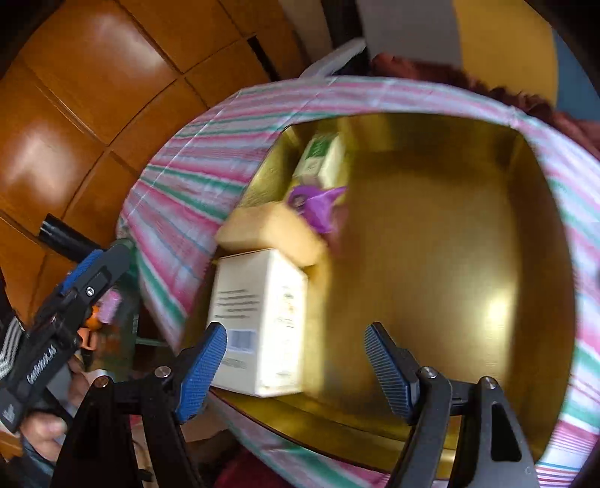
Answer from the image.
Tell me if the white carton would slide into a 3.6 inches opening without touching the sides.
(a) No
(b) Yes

(b)

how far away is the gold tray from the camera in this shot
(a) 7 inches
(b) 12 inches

(a)

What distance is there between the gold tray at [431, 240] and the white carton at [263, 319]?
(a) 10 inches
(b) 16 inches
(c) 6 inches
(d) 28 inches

(c)

